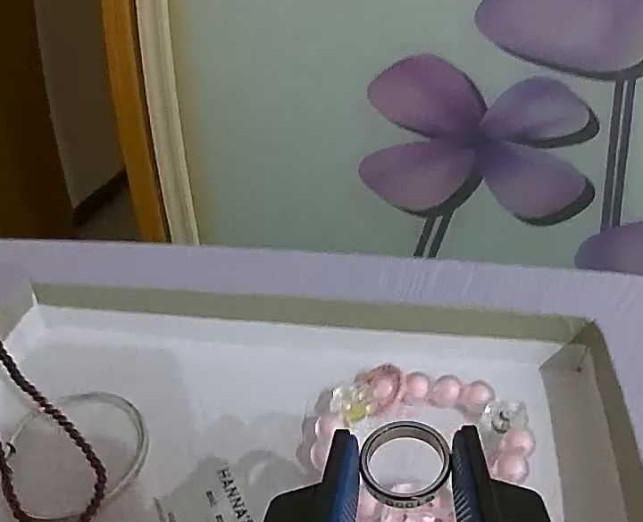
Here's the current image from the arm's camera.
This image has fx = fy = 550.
Distance (the surface at <496, 379>, the surface at <469, 418>) ... 2.5 centimeters
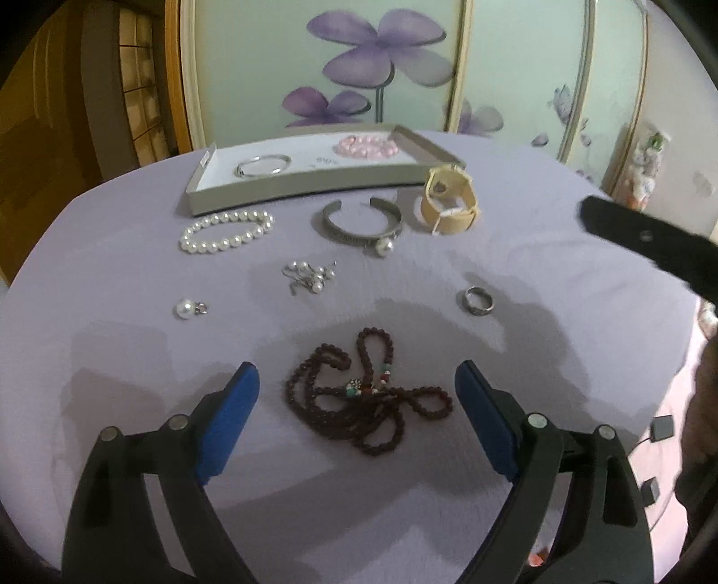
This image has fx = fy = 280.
Distance (the surface at <256, 400>, the surface at <367, 382>) ... 5.2 centimeters
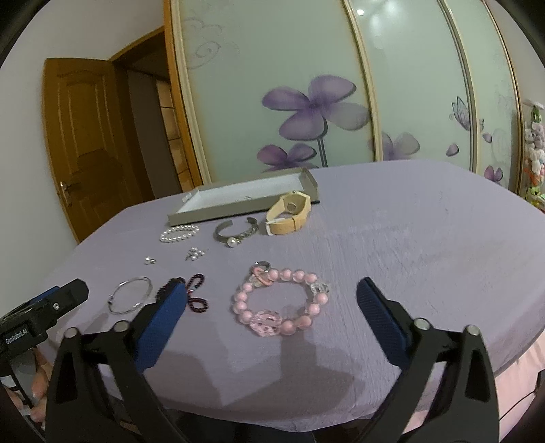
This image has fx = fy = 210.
Distance (the surface at <294, 218>, the surface at <285, 327>) ... 16.1 centimeters
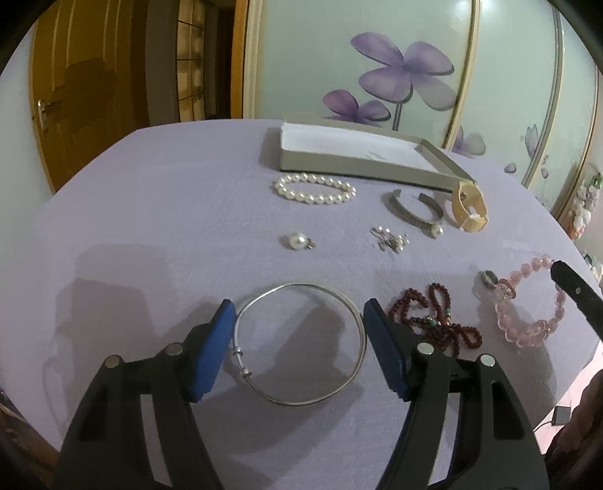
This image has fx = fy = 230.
Distance (the surface at <226, 305>, the surface at <458, 285>) ... 17.6 centimeters
